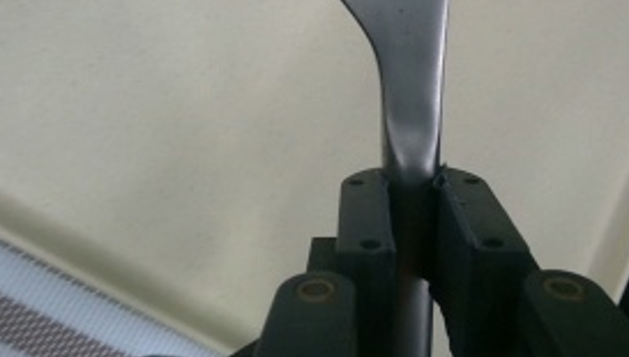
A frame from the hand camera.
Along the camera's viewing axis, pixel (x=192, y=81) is 0.168 m out.
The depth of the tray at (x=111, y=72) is 0.163 m.
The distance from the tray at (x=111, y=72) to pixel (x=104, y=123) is 0.016 m.
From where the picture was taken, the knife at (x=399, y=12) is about 0.082 m away.
